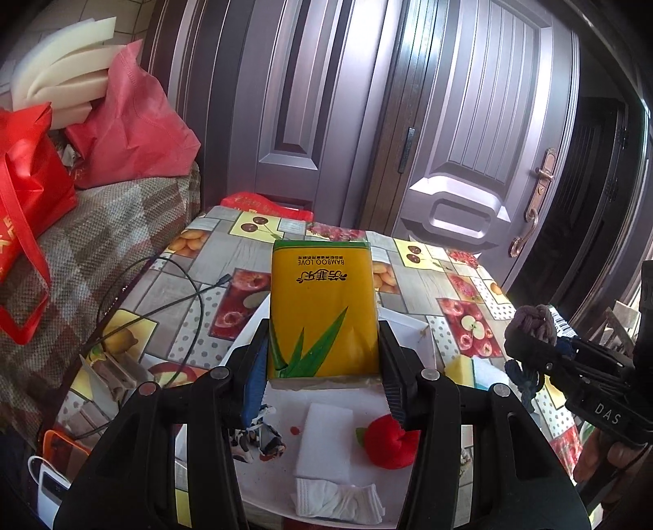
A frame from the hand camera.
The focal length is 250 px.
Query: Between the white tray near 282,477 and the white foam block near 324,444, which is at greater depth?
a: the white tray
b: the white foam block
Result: b
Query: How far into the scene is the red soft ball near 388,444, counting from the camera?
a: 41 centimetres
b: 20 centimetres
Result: b
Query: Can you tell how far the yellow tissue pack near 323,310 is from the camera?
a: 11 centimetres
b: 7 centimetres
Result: a
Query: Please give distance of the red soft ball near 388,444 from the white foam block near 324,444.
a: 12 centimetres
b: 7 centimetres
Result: b
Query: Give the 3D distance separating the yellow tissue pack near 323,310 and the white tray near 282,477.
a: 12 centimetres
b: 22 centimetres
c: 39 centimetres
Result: b
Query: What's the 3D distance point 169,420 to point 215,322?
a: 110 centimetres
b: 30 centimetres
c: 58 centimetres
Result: b
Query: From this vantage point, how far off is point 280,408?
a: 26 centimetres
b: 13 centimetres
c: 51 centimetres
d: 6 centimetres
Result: a
